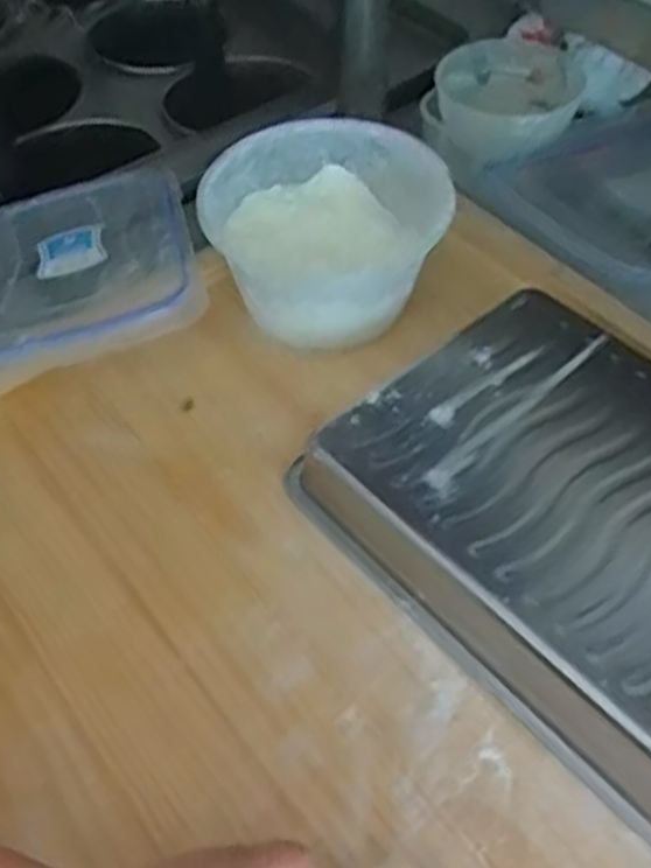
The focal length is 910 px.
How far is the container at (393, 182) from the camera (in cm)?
63.3
